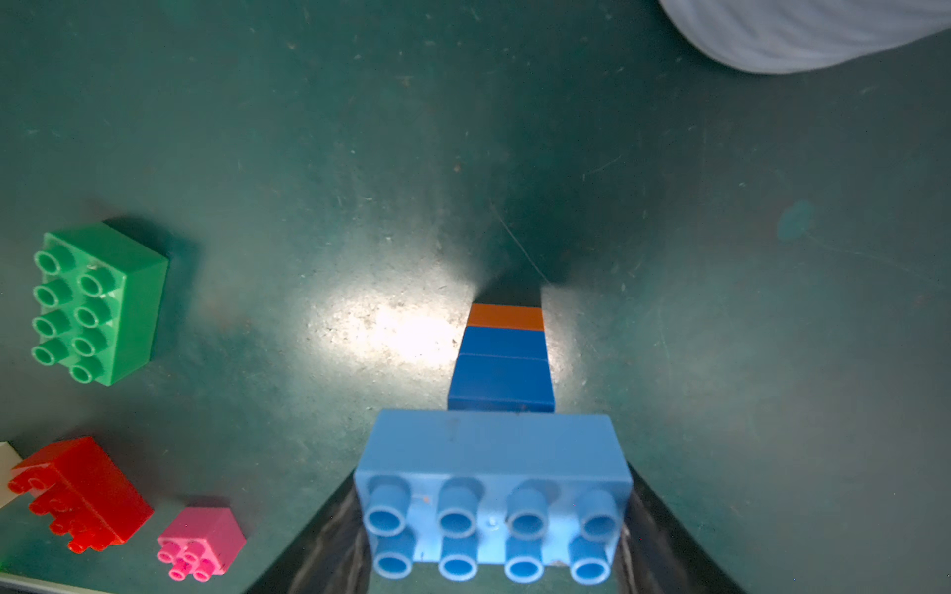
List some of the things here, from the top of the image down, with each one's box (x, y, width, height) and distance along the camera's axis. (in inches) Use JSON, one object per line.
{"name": "orange toy brick", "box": [467, 303, 77, 29], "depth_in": 5.6}
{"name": "pink toy brick", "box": [158, 507, 88, 75], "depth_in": 8.0}

